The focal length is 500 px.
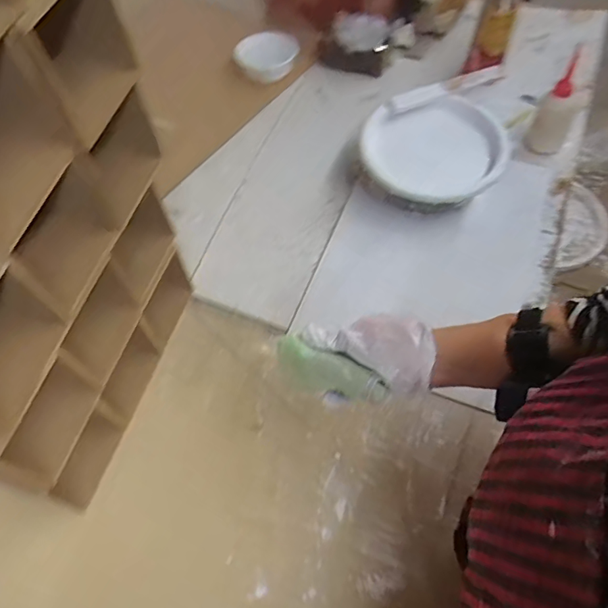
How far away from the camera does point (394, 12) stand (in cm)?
104.8

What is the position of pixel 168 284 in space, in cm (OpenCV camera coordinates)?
(-18.6, -2.7, 68.1)

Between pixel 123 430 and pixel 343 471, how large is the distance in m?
0.282

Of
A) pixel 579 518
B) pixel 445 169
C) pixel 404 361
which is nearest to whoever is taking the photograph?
pixel 579 518

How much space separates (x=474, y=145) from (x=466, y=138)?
0.024 meters

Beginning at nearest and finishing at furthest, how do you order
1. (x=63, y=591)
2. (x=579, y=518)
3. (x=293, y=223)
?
(x=579, y=518) → (x=63, y=591) → (x=293, y=223)

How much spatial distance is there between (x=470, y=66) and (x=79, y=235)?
30.33 inches

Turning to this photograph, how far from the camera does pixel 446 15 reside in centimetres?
101.1

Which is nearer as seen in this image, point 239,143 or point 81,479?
point 81,479

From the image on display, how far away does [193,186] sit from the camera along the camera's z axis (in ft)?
2.670

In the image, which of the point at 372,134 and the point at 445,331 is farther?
the point at 372,134

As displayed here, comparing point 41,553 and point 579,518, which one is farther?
point 41,553

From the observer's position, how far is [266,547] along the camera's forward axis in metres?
0.583

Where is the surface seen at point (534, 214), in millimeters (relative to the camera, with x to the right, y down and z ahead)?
(366, -142, 787)

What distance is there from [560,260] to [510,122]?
1.598ft

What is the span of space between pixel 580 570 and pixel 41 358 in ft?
1.458

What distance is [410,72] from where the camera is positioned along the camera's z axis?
104.1 centimetres

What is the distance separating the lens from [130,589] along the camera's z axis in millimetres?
568

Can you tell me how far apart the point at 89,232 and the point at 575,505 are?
453mm

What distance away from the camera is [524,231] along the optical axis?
78.7 cm

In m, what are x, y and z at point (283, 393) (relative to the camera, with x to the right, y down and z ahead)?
(-0.028, 0.120, 0.667)

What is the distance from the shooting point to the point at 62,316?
1.530ft

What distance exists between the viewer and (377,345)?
47.9cm
